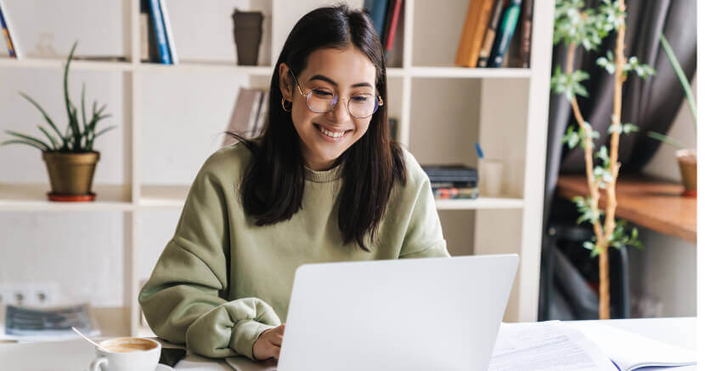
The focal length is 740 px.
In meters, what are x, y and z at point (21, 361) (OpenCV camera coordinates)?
(-0.47, 0.25, 1.06)

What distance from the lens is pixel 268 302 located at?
1.38 metres

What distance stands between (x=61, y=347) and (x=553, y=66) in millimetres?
2155

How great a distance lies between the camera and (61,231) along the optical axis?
8.38 feet

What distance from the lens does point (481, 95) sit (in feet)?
8.73

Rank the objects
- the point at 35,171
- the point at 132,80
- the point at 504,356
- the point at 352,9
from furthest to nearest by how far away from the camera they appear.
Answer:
the point at 35,171 > the point at 132,80 > the point at 352,9 > the point at 504,356

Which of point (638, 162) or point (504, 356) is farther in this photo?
point (638, 162)

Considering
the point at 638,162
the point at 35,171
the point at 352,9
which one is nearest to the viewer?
the point at 352,9

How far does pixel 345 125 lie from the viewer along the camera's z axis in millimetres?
1299

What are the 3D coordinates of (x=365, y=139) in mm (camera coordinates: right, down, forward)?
(25, -88, 1426)

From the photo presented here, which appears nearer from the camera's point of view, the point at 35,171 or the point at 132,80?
the point at 132,80

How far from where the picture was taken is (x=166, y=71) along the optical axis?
2.10 metres

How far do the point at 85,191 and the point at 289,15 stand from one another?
2.59 feet

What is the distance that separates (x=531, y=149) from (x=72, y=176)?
4.48 feet

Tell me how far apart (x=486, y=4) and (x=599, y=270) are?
128 cm

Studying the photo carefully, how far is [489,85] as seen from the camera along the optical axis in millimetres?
2559

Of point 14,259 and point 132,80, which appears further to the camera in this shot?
point 14,259

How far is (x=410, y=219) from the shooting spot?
145 cm

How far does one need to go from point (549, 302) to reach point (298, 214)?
1538 mm

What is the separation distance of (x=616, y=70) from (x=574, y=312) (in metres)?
0.94

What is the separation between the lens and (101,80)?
248cm

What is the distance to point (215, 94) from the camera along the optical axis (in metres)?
2.56

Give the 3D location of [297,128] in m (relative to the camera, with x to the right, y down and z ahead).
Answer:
(-0.10, -0.10, 1.33)
